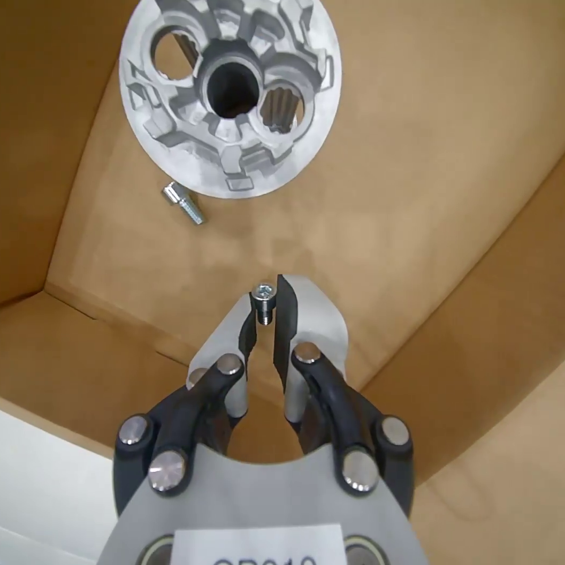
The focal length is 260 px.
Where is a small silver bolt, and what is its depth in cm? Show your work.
Position in the image: (264, 301)
Opposite edges: (263, 282), (263, 325)
Size in the image = 325 - 282 = 43 px
Real size: about 2.0 cm
Distance = focal length * real size / size in the image = 260 * 2.0 / 43 = 12.1 cm
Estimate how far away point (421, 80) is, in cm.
11.0
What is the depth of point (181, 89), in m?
0.064
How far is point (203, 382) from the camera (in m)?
0.080
